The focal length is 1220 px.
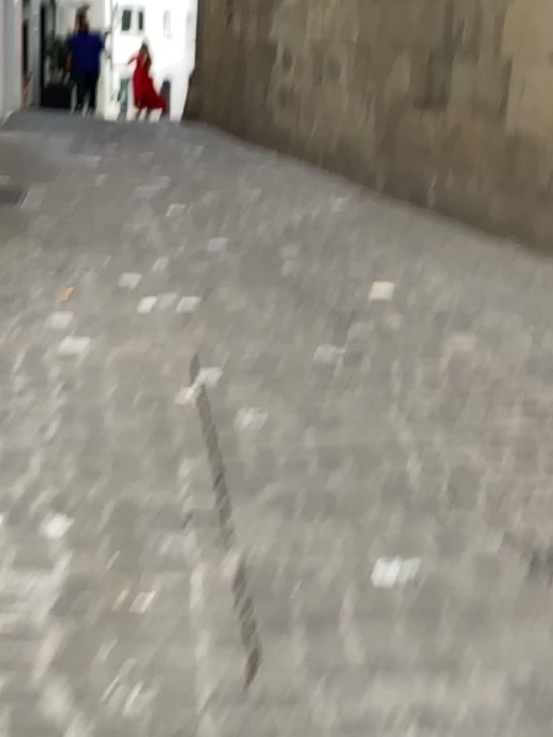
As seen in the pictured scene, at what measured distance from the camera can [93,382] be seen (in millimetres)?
4172

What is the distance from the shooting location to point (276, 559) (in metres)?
2.94

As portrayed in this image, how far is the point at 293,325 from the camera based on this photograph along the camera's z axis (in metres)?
4.90

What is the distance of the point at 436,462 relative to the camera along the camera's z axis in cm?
357

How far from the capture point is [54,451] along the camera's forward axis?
353cm

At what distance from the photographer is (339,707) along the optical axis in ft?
7.69

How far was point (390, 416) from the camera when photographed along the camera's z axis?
394 cm

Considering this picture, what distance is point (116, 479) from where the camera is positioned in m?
3.38

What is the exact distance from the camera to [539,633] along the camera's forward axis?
8.62ft
